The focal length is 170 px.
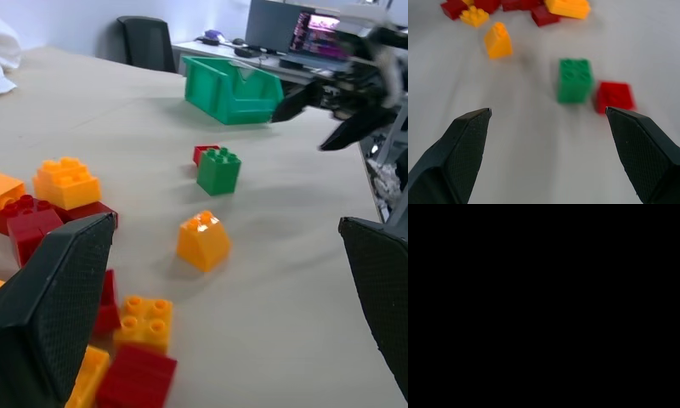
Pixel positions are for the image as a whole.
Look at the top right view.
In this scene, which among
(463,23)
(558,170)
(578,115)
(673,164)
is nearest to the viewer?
(673,164)

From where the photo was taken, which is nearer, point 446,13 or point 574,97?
point 574,97

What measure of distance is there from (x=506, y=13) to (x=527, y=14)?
36 millimetres

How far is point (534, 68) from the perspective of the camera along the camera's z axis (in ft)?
0.70

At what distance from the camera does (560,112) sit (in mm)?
181

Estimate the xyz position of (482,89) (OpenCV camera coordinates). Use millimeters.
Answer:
(-69, -14, 198)

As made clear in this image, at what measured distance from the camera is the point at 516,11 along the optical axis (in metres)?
0.28

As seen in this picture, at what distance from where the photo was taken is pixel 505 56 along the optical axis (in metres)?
0.23

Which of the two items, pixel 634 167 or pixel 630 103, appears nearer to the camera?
pixel 634 167

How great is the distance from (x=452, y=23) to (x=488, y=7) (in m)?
0.06

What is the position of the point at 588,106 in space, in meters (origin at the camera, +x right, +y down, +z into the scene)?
(0.051, 0.006, 0.184)

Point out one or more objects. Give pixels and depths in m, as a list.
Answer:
- green block (574, 79): 0.165 m

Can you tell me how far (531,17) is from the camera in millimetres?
274

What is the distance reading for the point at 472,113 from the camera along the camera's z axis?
8.6cm

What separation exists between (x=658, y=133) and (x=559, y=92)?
117 mm

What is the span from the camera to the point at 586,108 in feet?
0.60

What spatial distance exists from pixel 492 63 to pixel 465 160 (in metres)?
0.17

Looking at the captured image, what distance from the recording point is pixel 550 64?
218mm
